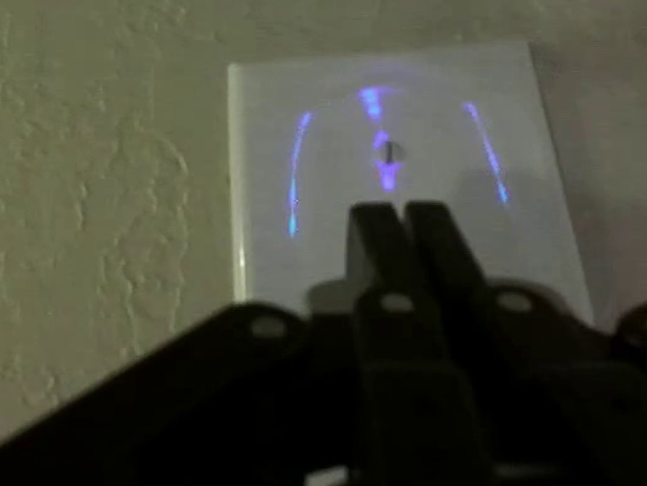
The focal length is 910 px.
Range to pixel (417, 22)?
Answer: Maybe 9.9 inches.
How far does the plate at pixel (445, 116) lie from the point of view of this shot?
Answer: Roughly 9.4 inches from the viewpoint.
